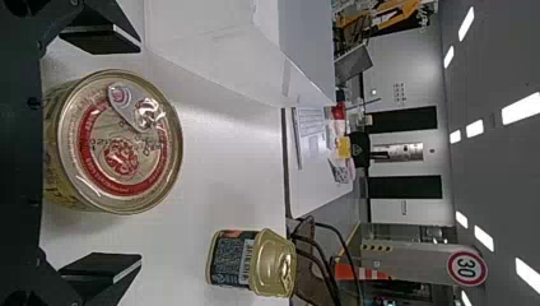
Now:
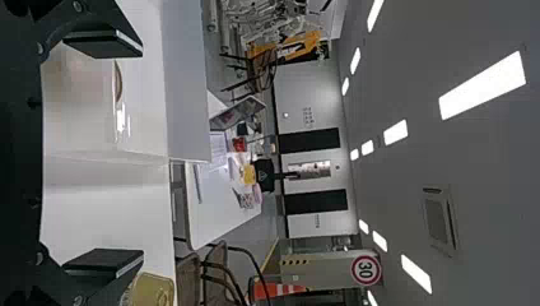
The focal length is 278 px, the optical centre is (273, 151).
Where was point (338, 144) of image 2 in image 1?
[434, 125]
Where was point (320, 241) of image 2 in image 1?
[406, 230]
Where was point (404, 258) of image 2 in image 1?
[519, 262]
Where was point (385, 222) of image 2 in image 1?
[495, 218]
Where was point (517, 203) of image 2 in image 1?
out of view
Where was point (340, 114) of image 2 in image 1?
[440, 91]
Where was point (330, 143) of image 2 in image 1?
[425, 123]
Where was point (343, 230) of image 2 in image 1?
[434, 220]
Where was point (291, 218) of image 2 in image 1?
[374, 202]
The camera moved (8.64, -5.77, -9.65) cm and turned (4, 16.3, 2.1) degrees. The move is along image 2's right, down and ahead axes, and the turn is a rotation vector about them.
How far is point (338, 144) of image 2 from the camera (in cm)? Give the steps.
In image 1: (434, 125)
Lens distortion: small
Without the rotation = (434, 125) rotated by (-4, -16.3, -2.1) degrees = (340, 142)
Parallax in x = 340 - 338 = 2 px, too small to triangulate
Depth ~ 717.2 cm
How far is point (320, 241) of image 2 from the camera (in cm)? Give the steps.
In image 1: (406, 230)
Lens distortion: small
Without the rotation = (406, 230) rotated by (-4, -16.3, -2.1) degrees = (323, 240)
Parallax in x = 323 - 320 = 3 px, too small to triangulate
Depth ~ 711.1 cm
